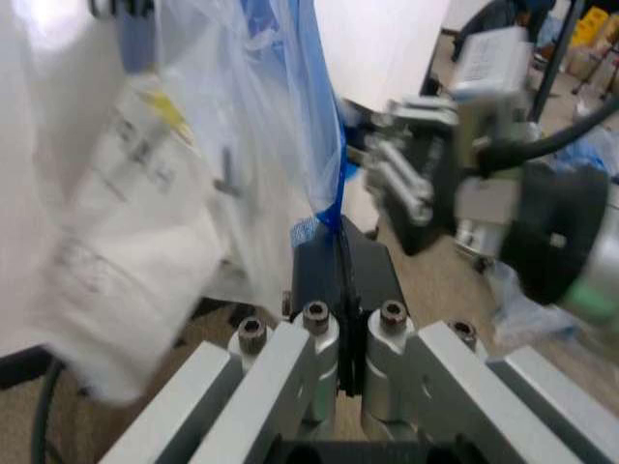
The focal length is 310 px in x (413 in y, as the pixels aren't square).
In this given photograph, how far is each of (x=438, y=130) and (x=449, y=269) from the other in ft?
2.466

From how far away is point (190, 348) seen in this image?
1.949 feet

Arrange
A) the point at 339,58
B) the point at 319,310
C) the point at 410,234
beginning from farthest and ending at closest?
the point at 339,58 > the point at 410,234 > the point at 319,310

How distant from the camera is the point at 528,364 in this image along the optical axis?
0.071 meters

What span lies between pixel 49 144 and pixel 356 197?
22.65 inches

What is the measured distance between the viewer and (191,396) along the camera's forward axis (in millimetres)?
67

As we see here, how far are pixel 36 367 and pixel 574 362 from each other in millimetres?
1107

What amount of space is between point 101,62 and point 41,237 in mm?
207

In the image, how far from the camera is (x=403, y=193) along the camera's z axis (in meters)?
0.202

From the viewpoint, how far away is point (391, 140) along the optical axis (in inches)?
8.87

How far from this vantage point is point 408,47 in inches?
23.90

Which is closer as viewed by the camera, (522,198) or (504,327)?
(522,198)

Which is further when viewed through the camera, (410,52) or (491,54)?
(410,52)

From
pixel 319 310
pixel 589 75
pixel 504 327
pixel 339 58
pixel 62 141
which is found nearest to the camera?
pixel 319 310

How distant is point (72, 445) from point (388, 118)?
0.551 metres

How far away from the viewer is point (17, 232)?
39.7 centimetres

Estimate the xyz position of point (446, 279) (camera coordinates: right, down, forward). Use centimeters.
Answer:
(37.2, 9.1, 85.9)

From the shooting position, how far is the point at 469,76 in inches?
6.38

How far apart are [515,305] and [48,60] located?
3.009 ft

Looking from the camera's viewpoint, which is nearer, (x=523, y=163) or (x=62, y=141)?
(x=523, y=163)

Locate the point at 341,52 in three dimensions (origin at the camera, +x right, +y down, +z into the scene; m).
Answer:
(0.055, -0.232, 0.534)

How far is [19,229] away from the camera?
39.6 centimetres

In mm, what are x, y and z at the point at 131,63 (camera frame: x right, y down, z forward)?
(-202, -146, 352)
